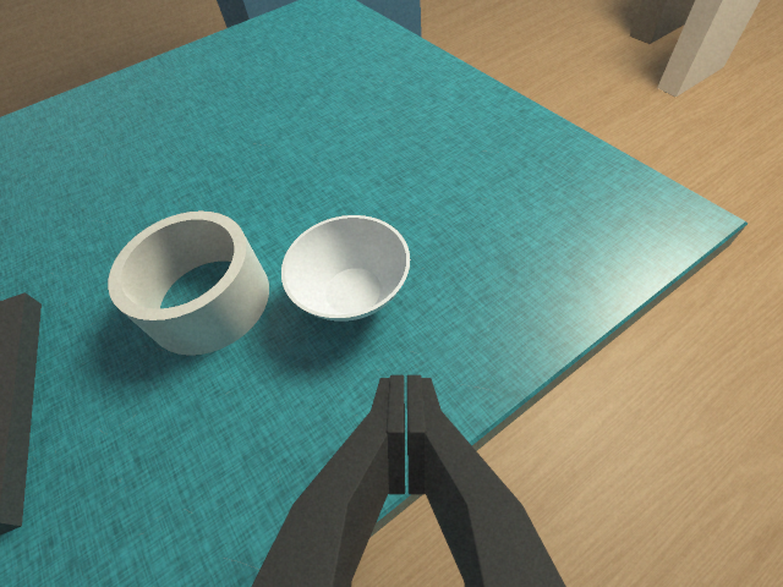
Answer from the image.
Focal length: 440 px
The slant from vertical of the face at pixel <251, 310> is 0 degrees.
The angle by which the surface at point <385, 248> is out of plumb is 32 degrees.
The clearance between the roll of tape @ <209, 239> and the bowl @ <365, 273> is 0.02 m.
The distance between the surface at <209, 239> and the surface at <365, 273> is 0.12 m.
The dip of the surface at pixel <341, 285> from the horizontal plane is 0 degrees.
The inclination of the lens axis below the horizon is 55 degrees.
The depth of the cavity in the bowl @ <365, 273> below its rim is 0.03 m.
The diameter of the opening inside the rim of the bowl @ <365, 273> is 0.08 m.
